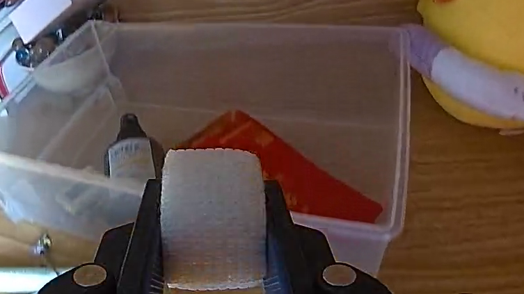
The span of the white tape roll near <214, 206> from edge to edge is 2.4 cm.
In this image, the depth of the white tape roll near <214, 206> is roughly 9.7 cm.
